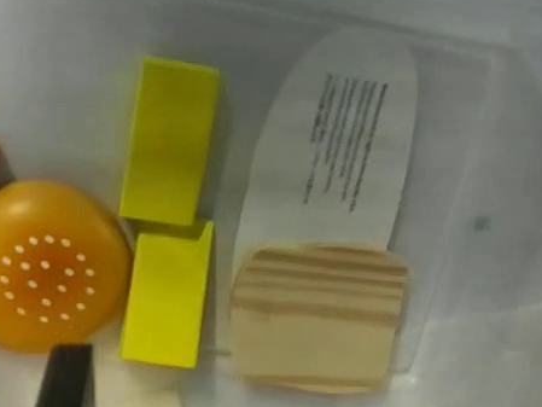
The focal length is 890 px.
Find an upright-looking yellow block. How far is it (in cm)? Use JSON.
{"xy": [170, 115], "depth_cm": 33.1}
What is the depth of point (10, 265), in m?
0.341
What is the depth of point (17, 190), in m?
0.343
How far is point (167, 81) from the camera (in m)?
0.327
